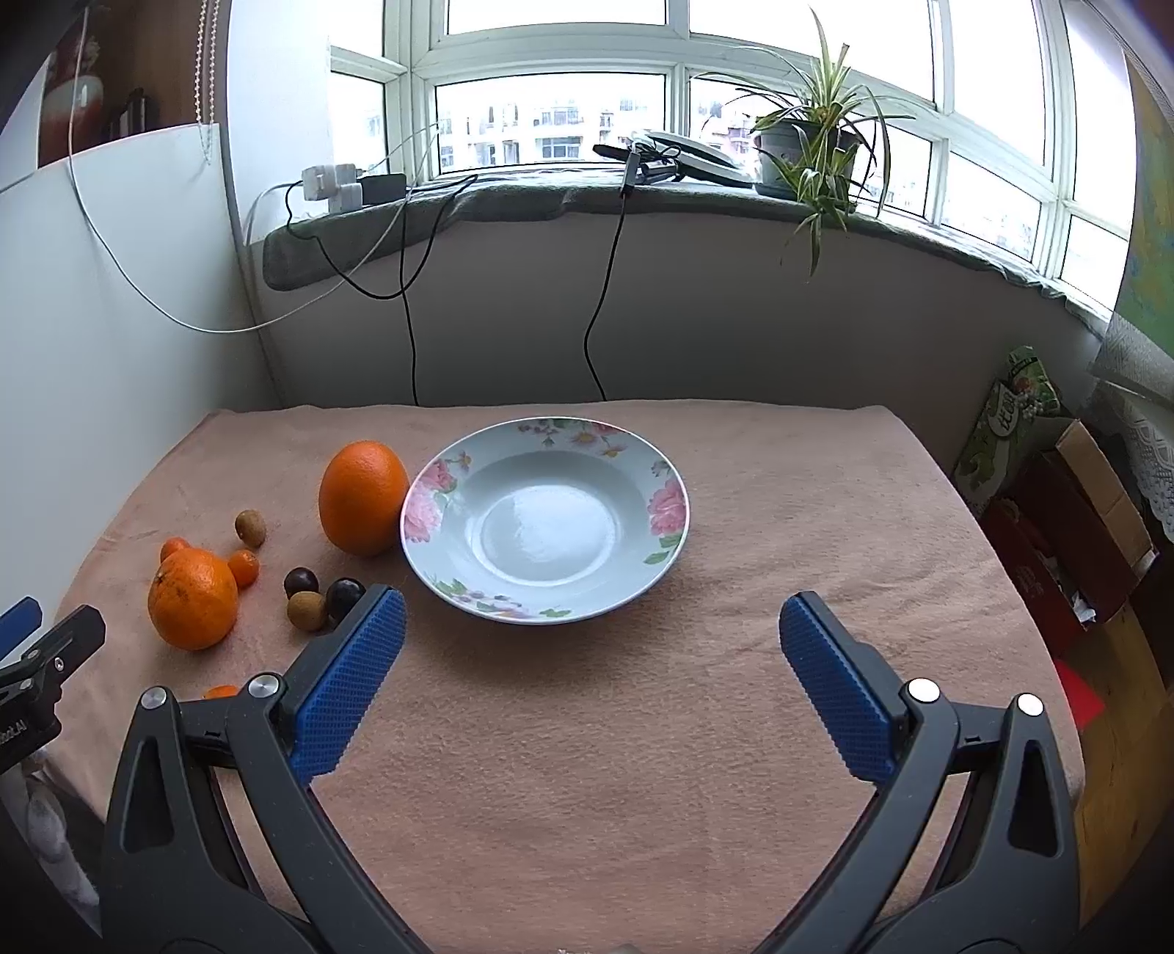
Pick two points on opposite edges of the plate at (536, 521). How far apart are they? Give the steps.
Actual size ~ 17.7 cm
Edge pixels: (400, 521), (688, 521)
Size in pixels = 688 - 400 = 288 px
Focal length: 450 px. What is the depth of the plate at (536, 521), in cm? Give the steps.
Depth = focal length * actual size / size in pixels = 450 * 17.7 / 288 = 27.7 cm
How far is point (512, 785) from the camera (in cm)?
16.5
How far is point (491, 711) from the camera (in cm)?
19.5
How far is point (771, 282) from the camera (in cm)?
48.3
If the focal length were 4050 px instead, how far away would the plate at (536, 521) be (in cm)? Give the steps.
Depth = focal length * actual size / size in pixels = 4050 * 17.7 / 288 = 248.9 cm
